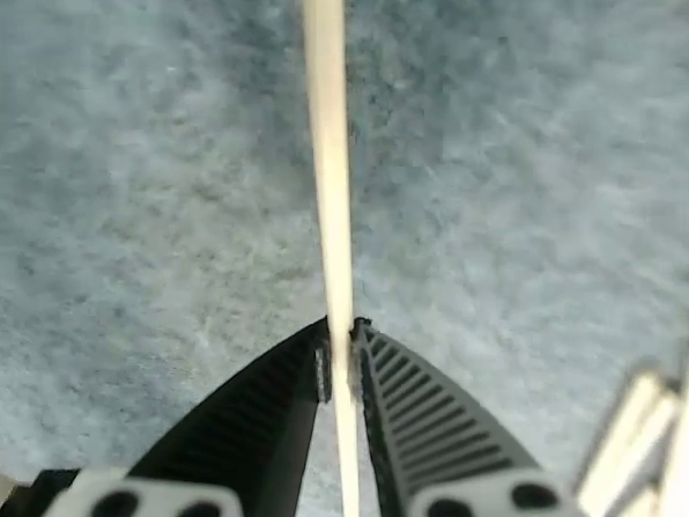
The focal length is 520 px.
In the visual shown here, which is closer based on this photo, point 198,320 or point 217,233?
point 217,233

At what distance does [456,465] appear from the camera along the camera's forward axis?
84 mm

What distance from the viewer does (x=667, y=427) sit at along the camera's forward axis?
15.4 cm

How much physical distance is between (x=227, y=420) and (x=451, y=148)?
6.9 centimetres

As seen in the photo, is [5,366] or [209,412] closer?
[209,412]

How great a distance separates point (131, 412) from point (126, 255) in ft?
0.30

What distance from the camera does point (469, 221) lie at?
119mm

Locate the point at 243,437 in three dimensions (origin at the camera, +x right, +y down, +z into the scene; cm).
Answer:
(-1.8, 3.2, 9.3)

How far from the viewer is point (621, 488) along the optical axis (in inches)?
7.11

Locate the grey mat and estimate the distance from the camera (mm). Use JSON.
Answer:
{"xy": [535, 213], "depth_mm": 114}

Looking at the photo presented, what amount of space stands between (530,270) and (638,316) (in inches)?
1.19

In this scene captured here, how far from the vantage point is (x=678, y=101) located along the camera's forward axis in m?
0.09

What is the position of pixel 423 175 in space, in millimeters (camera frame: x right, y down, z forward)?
(17, -18, 113)

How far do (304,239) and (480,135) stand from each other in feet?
0.17

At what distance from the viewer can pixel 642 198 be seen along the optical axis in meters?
0.11

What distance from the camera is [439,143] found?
0.351ft

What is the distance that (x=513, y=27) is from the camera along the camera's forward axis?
8.9cm

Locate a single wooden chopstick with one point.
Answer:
[325, 155]
